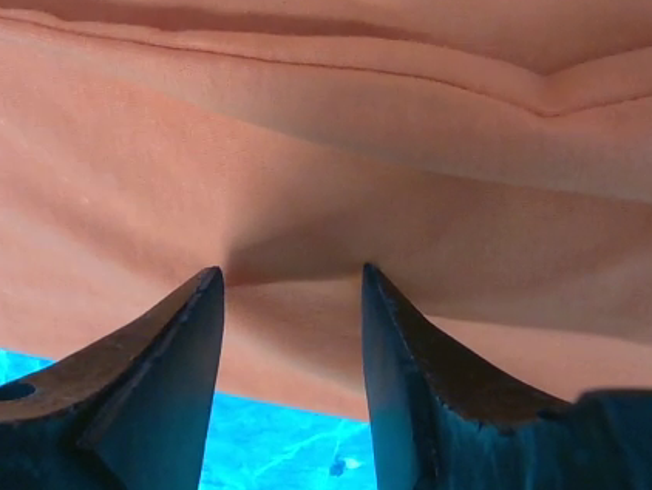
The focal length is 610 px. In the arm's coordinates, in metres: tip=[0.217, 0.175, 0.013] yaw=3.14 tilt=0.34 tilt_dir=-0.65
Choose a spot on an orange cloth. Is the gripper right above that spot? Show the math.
Orange cloth: pixel (490, 71)
Spot straight below the gripper: (297, 268)
Offset right in the image ≈ 0.037 m
Offset up in the image ≈ 0.057 m
Image right, in the arm's axes = (cos(yaw), sin(yaw)) = (cos(3.14), sin(3.14)) = (-1.000, 0.002)
Image up, in the arm's axes = (-sin(yaw), cos(yaw)) = (-0.002, -1.000)
Move = offset right · image right + offset up · image up = 0.037 · (-1.000, 0.002) + 0.057 · (-0.002, -1.000) = (-0.037, -0.057) m
New position = tip + move = (0.217, 0.175) + (-0.037, -0.057) = (0.180, 0.118) m
Length of the move = √((-0.037)² + (-0.057)²) = 0.068 m
Lined up (within 0.02 m)? 0.068 ≥ 0.02, so no
